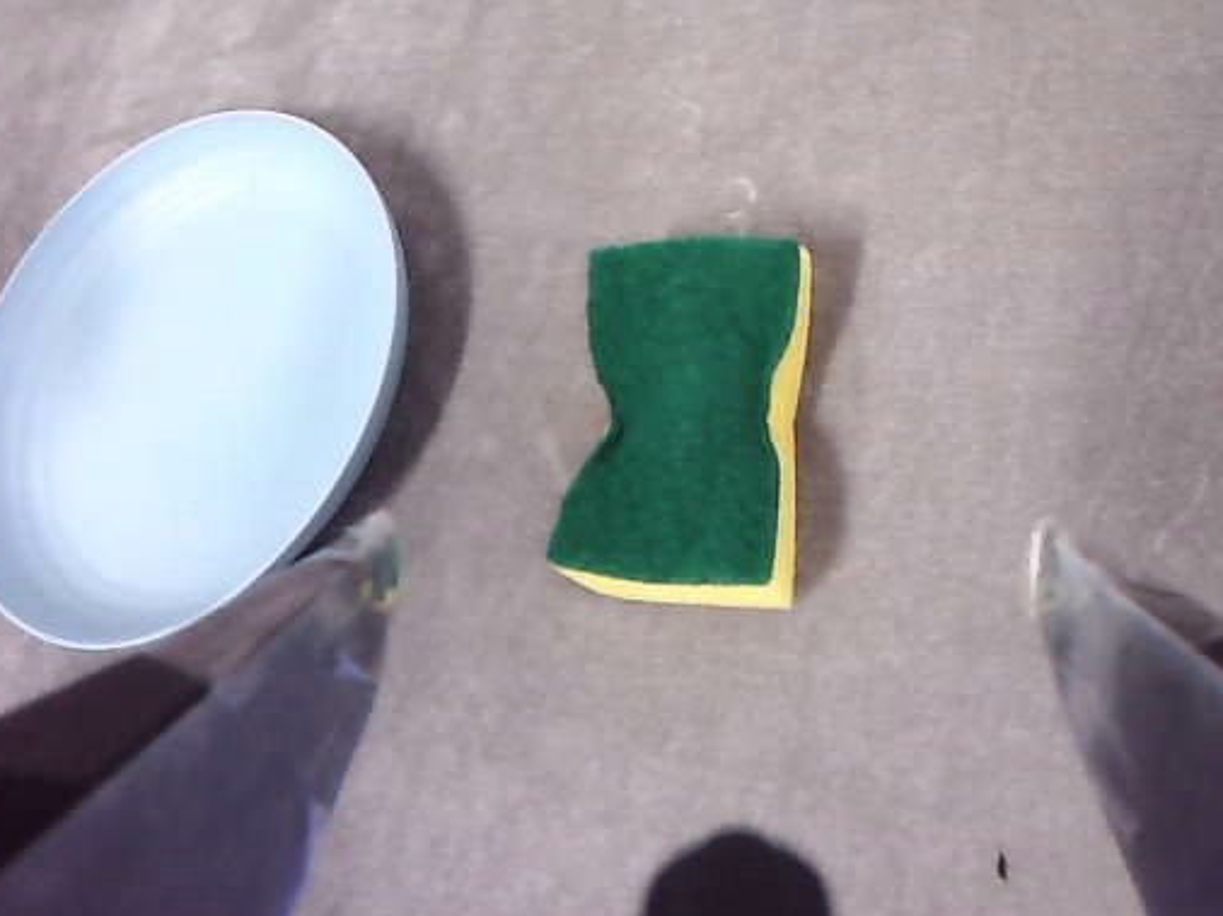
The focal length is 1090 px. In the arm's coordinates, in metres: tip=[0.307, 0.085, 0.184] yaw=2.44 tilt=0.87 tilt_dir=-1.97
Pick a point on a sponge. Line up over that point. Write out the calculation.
Sponge: pixel (682, 414)
Going straight down, the gripper lands at: (938, 722)
Offset right in the image ≈ -0.059 m
Offset up in the image ≈ 0.078 m
Image right, in the arm's axes = (cos(yaw), sin(yaw)) = (cos(2.44), sin(2.44)) = (-0.764, 0.645)
Image up, in the arm's axes = (-sin(yaw), cos(yaw)) = (-0.645, -0.764)
Move = offset right · image right + offset up · image up = -0.059 · (-0.764, 0.645) + 0.078 · (-0.645, -0.764) = (-0.005, -0.098) m
Goal = tip + move = (0.307, 0.085) + (-0.005, -0.098) = (0.302, -0.013) m
Distance to move = √((-0.005)² + (-0.098)²) = 0.098 m
Already lined up (within 0.02 m)? 0.098 ≥ 0.02, so no
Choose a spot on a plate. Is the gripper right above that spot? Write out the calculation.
Plate: pixel (177, 373)
Going straight down, the gripper lands at: (938, 722)
Offset right in the image ≈ -0.275 m
Offset up in the image ≈ 0.132 m
Image right, in the arm's axes = (cos(yaw), sin(yaw)) = (cos(2.44), sin(2.44)) = (-0.764, 0.645)
Image up, in the arm's axes = (-sin(yaw), cos(yaw)) = (-0.645, -0.764)
Move = offset right · image right + offset up · image up = -0.275 · (-0.764, 0.645) + 0.132 · (-0.645, -0.764) = (0.125, -0.278) m
Goal = tip + move = (0.307, 0.085) + (0.125, -0.278) = (0.432, -0.193) m
Distance to move = √(0.125² + (-0.278)²) = 0.305 m
Lined up (within 0.02 m)? 0.305 ≥ 0.02, so no
